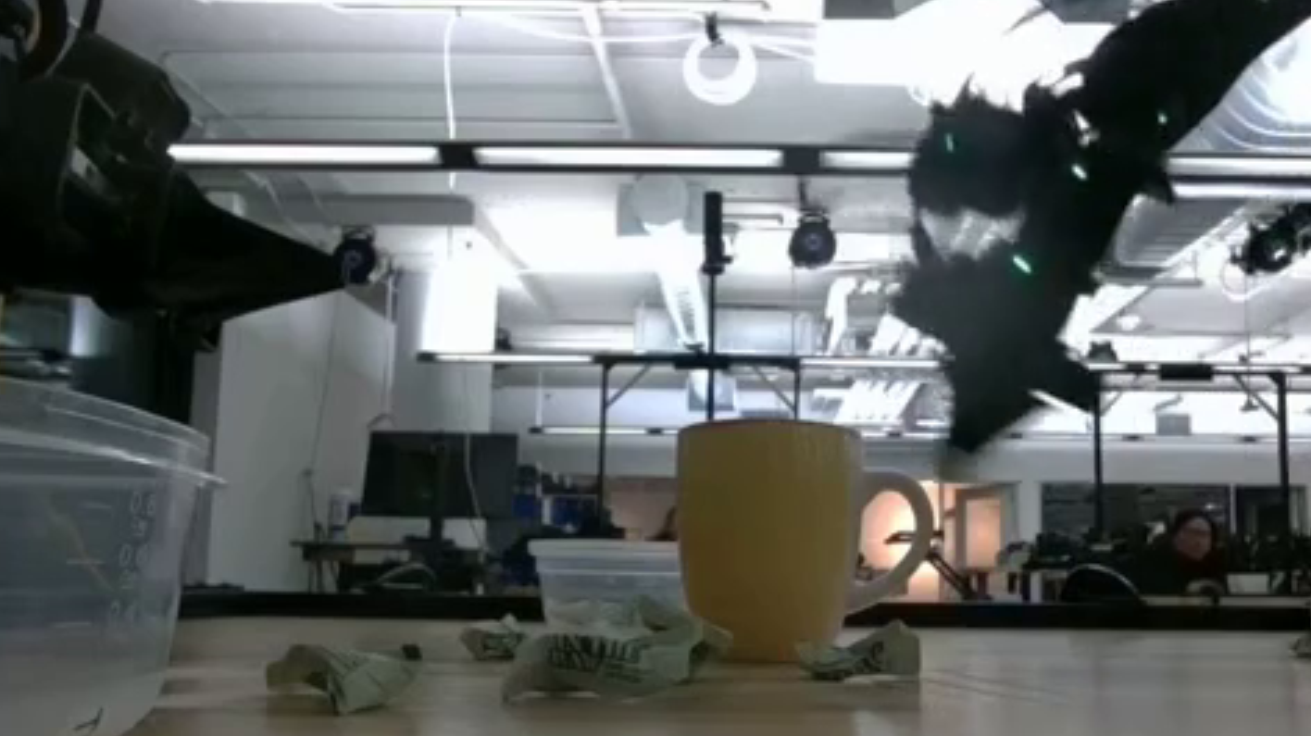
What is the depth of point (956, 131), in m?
0.561
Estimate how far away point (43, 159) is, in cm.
32.1
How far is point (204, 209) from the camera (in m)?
0.394
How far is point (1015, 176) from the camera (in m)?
0.550
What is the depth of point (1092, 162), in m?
0.517
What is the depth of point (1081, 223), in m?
0.523
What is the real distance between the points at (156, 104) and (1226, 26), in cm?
54.1
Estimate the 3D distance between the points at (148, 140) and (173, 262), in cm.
8.6
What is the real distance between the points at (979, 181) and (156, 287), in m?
0.439
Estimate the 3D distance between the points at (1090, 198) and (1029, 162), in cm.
5.2
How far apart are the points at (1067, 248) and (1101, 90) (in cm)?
8.7
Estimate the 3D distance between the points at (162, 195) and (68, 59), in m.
0.077
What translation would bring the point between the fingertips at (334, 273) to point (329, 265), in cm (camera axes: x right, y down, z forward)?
0.2, -0.1, -1.1
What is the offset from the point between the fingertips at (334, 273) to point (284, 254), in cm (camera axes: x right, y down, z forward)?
-1.4, -0.4, -1.9
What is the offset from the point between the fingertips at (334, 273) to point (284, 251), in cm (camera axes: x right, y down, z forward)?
-1.4, -0.5, -1.9
